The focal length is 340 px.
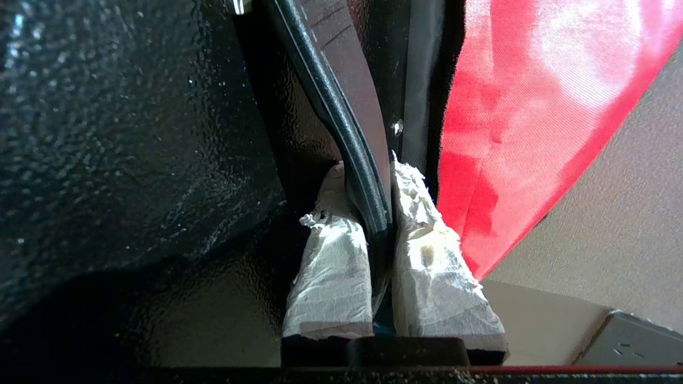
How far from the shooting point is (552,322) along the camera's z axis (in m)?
0.400

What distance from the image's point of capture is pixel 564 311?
1.264ft

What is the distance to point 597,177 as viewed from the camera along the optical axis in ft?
0.985

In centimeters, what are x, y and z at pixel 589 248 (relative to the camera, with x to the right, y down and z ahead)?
(24.2, 5.5, 33.6)

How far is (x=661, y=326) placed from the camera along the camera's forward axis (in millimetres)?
334

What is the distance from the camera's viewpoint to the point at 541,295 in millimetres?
387

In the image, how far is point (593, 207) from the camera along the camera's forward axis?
0.315 meters

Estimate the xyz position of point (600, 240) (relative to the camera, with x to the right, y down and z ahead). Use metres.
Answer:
(0.245, 0.046, 0.326)

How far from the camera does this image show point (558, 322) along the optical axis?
0.396 meters

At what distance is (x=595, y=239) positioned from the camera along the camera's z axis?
1.077 ft

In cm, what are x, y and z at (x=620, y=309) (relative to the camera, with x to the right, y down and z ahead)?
(28.4, 12.0, 35.0)

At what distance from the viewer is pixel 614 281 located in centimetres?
33.8
